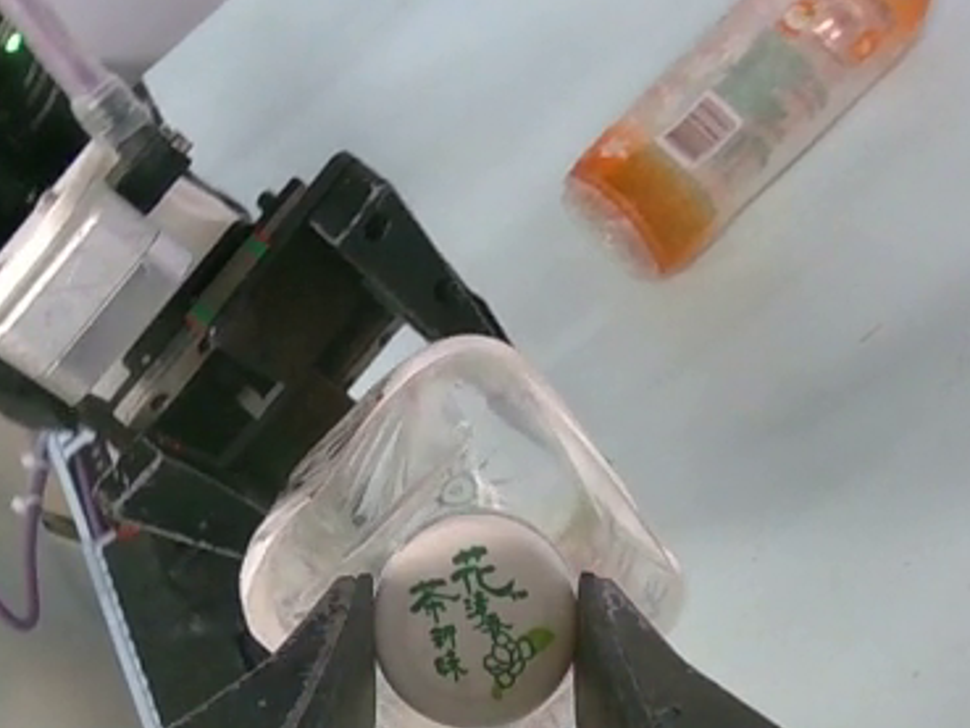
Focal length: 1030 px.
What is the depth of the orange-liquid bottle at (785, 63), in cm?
45.3
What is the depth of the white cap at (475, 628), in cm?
14.5
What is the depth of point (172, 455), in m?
0.27
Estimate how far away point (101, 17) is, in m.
0.72
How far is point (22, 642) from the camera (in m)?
0.59
